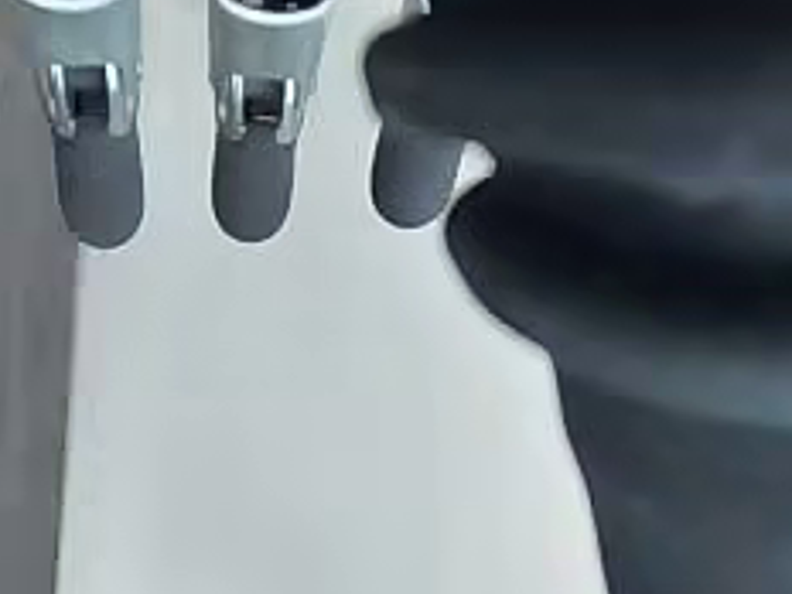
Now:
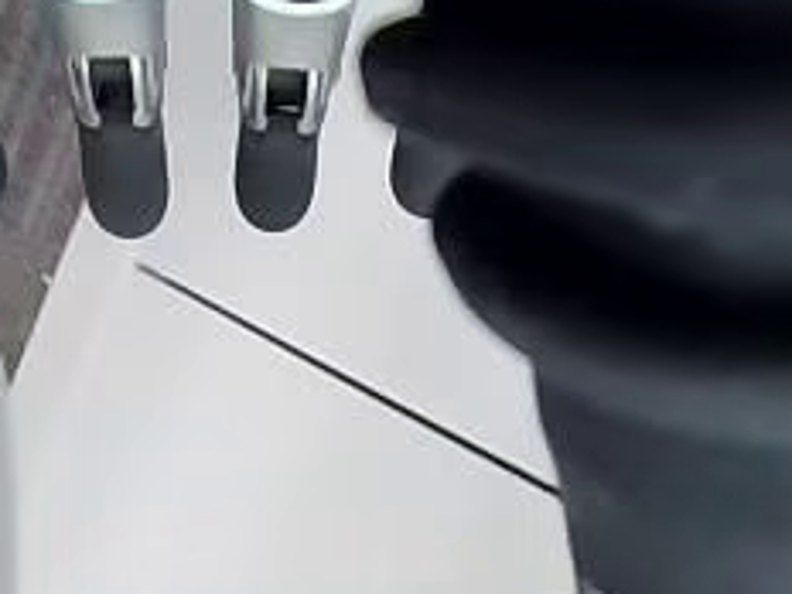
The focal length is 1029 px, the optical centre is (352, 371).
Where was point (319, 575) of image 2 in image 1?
hidden
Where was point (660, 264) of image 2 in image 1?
on the gripper
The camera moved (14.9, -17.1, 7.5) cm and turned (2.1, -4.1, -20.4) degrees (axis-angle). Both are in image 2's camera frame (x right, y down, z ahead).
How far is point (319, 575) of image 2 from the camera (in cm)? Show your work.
Same point in image 1: hidden, so can't triangulate
Estimated depth ≈ 43.0 cm
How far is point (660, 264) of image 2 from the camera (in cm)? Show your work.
Same point in image 1: it moves with the camera, so can't triangulate
Estimated depth ≈ 5.8 cm
